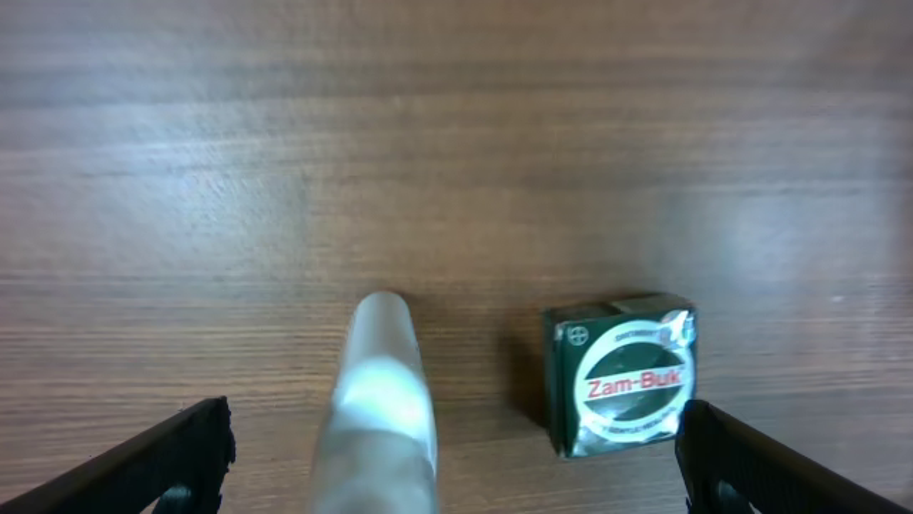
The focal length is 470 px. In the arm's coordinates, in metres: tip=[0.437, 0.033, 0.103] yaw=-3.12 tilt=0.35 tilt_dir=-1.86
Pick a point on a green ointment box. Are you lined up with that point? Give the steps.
Green ointment box: at (619, 343)
Where the gripper would land: (427, 300)
Offset right in the image ≈ 0.081 m
Offset up in the image ≈ -0.014 m
Image right, in the arm's axes = (cos(yaw), sin(yaw)) = (cos(-3.12), sin(-3.12)) = (-1.000, -0.022)
Image up, in the arm's axes = (-sin(yaw), cos(yaw)) = (0.022, -1.000)
Move = offset right × image right + offset up × image up = 0.081 × (-1.000, -0.022) + (-0.014) × (0.022, -1.000) = (-0.081, 0.012) m
Goal = tip + move = (0.437, 0.033) + (-0.081, 0.012) = (0.356, 0.045) m
Distance to move = √((-0.081)² + 0.012²) = 0.082 m
Lined up (within 0.02 m)? 0.082 ≥ 0.02, so no
